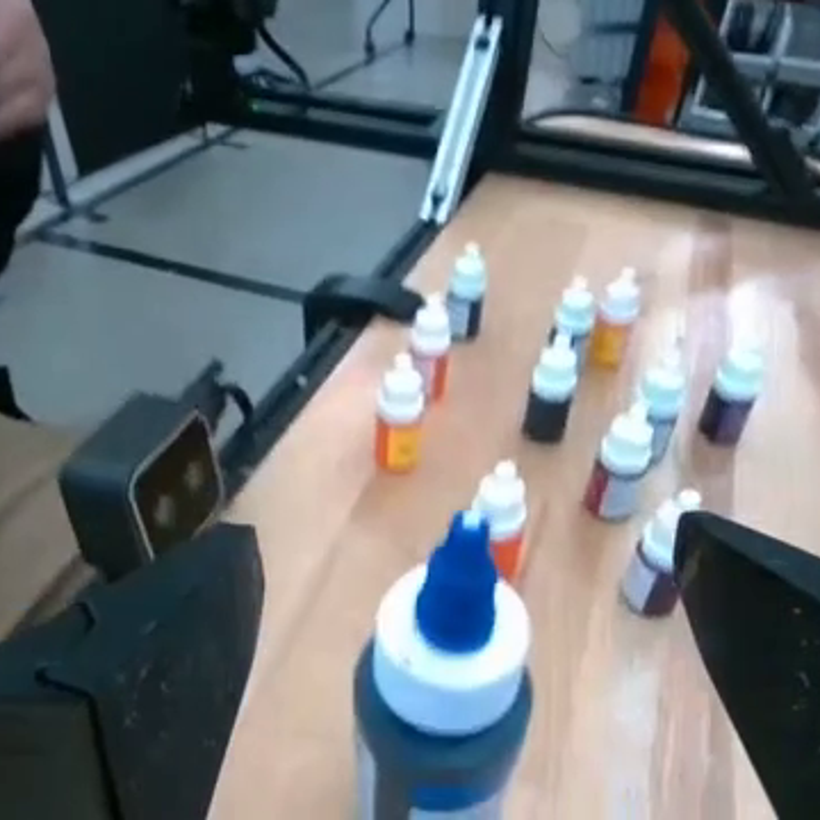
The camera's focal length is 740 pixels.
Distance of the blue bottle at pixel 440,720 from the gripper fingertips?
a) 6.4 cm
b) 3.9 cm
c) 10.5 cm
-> b) 3.9 cm
